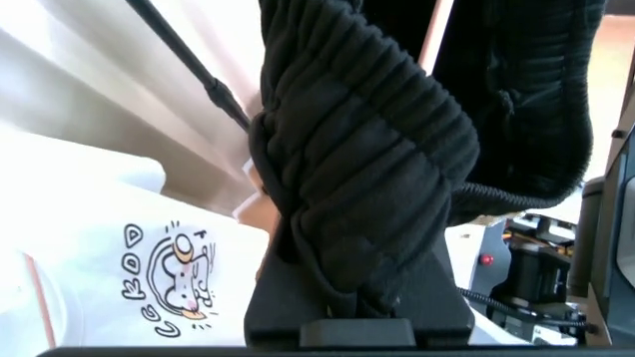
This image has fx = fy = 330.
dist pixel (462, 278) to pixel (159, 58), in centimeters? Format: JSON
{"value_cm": 94.6}

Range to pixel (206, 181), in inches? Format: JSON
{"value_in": 39.9}

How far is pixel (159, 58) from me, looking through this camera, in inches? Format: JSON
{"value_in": 28.7}

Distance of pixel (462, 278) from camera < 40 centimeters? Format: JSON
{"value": false}

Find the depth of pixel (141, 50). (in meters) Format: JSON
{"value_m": 0.679}

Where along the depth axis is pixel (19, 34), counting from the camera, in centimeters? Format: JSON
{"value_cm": 42.5}

